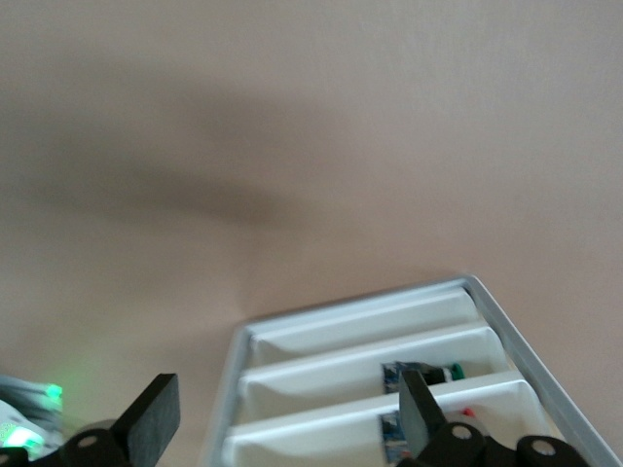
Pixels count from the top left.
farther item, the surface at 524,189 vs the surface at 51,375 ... the surface at 51,375
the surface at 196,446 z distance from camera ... 57.3 cm
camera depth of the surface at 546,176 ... 37.7 cm
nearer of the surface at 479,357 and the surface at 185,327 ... the surface at 479,357
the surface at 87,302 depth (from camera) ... 45.3 cm
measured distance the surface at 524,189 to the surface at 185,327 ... 41.7 cm
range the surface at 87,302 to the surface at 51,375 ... 14.7 cm
